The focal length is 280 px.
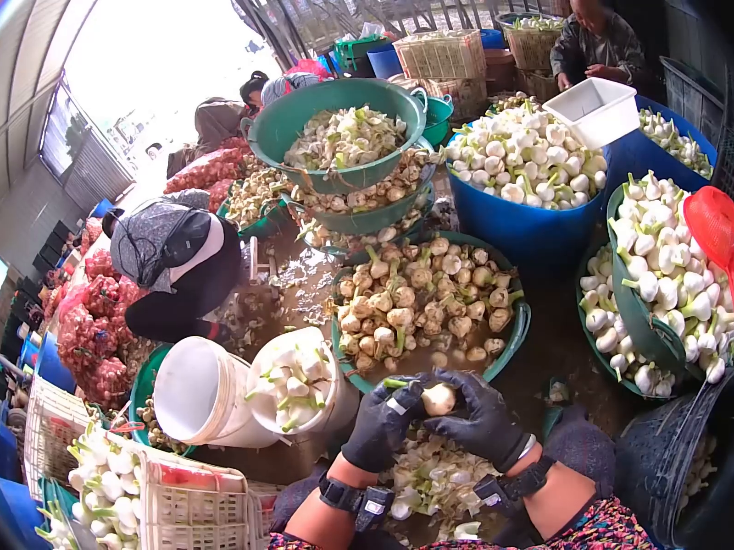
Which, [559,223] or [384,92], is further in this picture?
[384,92]

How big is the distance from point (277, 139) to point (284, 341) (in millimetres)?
699

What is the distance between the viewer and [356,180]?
71.3 cm

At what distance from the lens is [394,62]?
6.523 feet

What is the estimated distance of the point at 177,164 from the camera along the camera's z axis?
2102 millimetres

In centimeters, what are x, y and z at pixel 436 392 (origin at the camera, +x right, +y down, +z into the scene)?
(8.8, 14.7, 32.5)

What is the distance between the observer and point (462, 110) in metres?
1.713

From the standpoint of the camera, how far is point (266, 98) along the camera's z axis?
141.7cm

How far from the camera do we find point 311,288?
119.2 cm

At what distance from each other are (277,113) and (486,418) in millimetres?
1034

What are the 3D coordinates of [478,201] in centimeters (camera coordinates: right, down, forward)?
(32.8, -21.4, 76.5)

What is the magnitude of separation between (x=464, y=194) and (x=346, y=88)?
0.610 m

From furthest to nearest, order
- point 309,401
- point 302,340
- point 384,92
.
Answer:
point 384,92 → point 302,340 → point 309,401

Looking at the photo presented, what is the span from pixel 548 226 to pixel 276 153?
0.926 m

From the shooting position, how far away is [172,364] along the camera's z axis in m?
0.668

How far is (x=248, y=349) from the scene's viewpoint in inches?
41.81

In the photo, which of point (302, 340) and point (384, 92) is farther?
point (384, 92)

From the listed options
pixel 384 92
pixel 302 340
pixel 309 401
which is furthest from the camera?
pixel 384 92

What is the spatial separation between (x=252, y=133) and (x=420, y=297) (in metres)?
0.711

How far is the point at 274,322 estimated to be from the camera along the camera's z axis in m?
1.148

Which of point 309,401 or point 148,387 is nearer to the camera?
point 309,401

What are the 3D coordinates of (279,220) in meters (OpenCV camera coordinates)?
(-0.459, -0.288, 1.415)

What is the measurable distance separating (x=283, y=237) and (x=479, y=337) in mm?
1113
